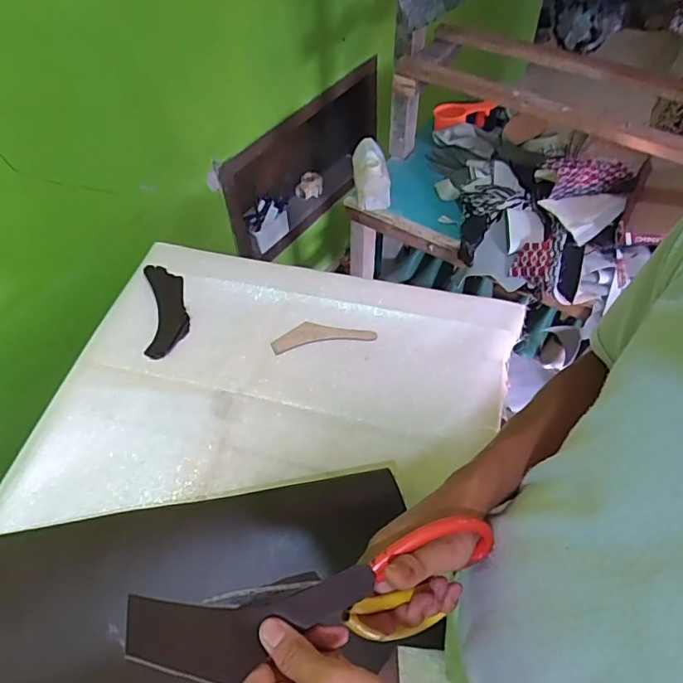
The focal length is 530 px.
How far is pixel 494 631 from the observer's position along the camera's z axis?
0.36m

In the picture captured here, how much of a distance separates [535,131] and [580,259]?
409mm

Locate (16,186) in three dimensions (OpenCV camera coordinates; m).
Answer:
(-0.556, -0.265, 0.898)

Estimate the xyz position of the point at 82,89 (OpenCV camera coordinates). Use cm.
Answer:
(-55.6, -54.0, 112.9)

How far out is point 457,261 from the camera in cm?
107.4

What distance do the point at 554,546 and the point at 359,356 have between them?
1.529 feet

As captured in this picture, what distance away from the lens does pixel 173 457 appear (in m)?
0.68

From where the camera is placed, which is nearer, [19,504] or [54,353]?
[19,504]

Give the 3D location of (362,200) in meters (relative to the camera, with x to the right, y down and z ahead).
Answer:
(0.044, -0.296, 1.103)

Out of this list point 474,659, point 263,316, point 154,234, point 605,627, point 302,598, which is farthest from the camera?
point 154,234

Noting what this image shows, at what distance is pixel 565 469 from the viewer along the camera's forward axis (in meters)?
0.33

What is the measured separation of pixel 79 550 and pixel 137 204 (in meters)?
0.78

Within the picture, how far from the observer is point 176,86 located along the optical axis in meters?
1.14

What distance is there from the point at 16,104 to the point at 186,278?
23.92 inches

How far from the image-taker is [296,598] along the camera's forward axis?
339 mm

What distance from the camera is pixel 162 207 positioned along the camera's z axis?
1.21 metres

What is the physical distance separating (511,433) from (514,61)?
0.86 metres

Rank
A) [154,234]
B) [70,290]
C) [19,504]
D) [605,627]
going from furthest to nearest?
[154,234]
[70,290]
[19,504]
[605,627]

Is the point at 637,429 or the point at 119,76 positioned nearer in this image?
the point at 637,429

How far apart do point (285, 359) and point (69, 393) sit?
0.31 m

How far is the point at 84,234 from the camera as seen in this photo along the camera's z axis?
3.407 feet

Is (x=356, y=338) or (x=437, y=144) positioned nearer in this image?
(x=356, y=338)

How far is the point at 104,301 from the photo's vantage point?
1113 mm
